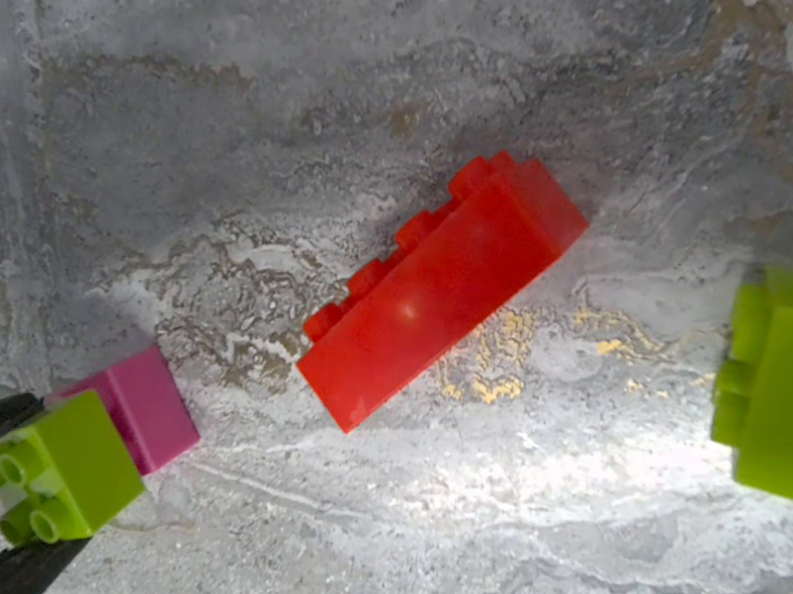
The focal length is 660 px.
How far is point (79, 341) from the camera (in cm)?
21.8
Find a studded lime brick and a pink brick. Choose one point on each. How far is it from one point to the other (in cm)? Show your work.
Studded lime brick: at (63, 458), depth ≈ 18.0 cm
Pink brick: at (136, 383), depth ≈ 20.0 cm
Offset across the image ≈ 1.9 cm
Depth offset = 20.0 − 18.0 = 2.0 cm
Distance = √(offset across the image² + depth offset²) = √(1.9² + 2.0²) = 2.8 cm
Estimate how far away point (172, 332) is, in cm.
20.3
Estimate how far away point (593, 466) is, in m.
0.16
